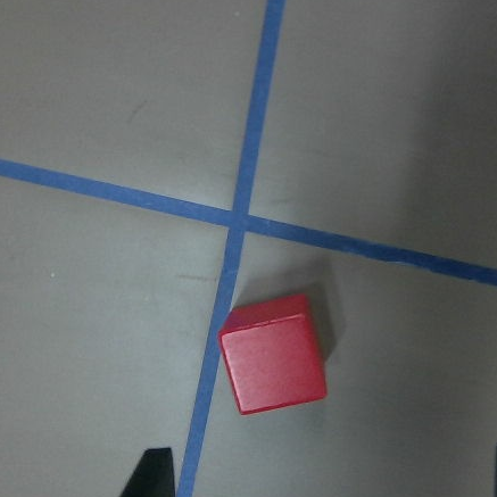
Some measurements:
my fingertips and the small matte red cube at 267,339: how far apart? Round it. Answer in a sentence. The small matte red cube at 267,339 lies roughly 12cm from the fingertips.
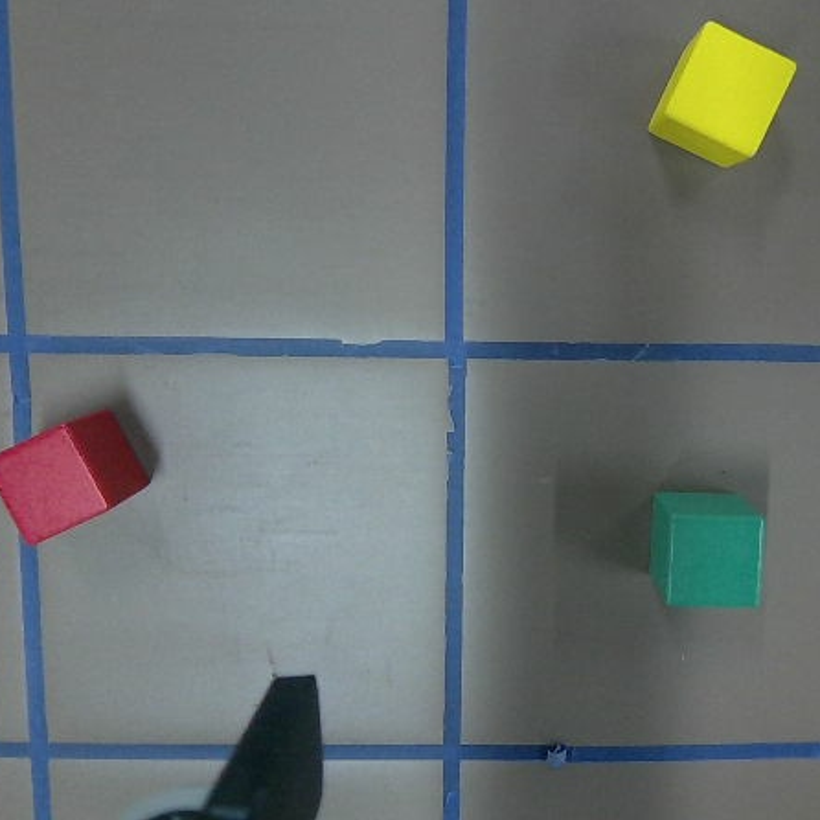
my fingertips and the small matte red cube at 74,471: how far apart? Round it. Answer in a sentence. The small matte red cube at 74,471 lies roughly 35cm from the fingertips.
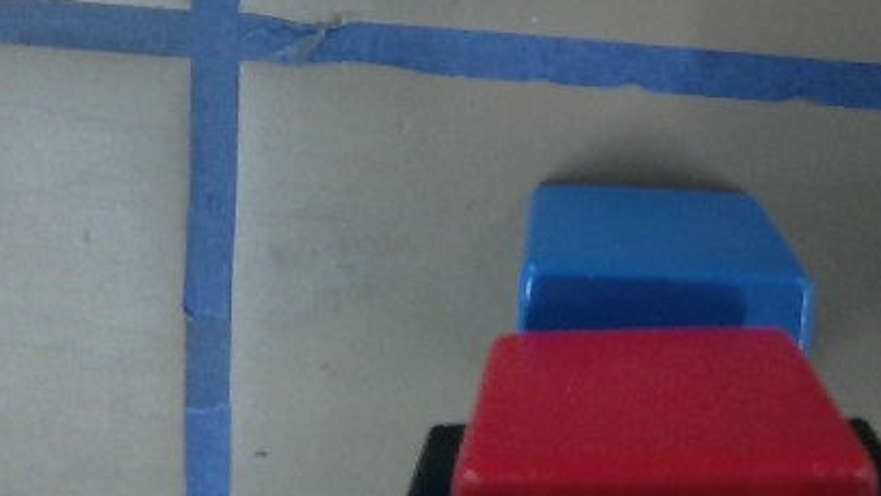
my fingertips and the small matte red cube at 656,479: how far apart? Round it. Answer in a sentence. The small matte red cube at 656,479 lies roughly 3cm from the fingertips.
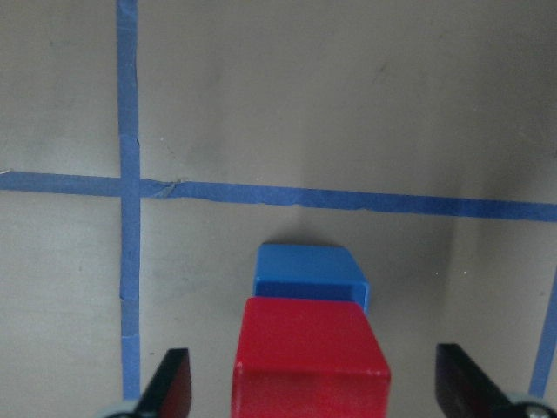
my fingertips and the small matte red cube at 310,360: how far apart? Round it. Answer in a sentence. The small matte red cube at 310,360 lies roughly 3cm from the fingertips.
